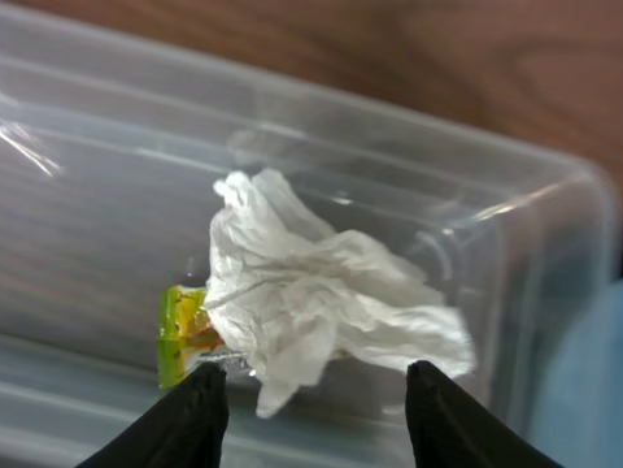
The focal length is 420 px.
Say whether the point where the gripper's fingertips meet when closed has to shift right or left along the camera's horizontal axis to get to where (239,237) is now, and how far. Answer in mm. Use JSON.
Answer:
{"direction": "left", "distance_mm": 33}

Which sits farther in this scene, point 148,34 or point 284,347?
point 148,34

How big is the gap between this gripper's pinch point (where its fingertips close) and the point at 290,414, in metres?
0.143

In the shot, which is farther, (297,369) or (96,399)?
(96,399)

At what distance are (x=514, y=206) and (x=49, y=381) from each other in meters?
0.282

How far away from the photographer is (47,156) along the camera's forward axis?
239mm

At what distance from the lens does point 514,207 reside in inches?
10.24

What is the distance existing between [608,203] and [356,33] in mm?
196

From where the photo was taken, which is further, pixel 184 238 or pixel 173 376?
pixel 184 238

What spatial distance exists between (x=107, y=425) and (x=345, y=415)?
125 millimetres

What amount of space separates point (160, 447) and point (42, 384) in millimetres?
198

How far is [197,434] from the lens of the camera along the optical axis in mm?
80

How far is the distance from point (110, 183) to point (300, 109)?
0.380 ft

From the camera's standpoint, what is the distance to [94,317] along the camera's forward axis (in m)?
0.226

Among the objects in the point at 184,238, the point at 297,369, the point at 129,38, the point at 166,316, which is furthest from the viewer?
the point at 129,38

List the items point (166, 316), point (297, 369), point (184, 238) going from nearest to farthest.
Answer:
point (297, 369), point (166, 316), point (184, 238)

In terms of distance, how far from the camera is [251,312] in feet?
0.623

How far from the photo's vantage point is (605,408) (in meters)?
0.237

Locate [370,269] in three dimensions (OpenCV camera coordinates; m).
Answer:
(0.027, 0.016, 0.194)

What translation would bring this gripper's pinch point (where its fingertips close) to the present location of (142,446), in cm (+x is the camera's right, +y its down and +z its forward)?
(-2.4, -0.3, -3.4)

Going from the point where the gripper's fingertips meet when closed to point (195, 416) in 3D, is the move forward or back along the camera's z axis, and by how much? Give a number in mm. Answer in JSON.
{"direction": "back", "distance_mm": 17}

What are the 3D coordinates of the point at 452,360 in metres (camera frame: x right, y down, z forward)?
(0.060, 0.054, 0.180)

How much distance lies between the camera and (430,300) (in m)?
0.189

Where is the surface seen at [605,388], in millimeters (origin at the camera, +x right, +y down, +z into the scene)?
(165, 86, 234)

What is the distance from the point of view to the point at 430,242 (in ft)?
0.819

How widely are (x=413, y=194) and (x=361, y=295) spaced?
8.9cm

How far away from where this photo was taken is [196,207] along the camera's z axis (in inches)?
9.49
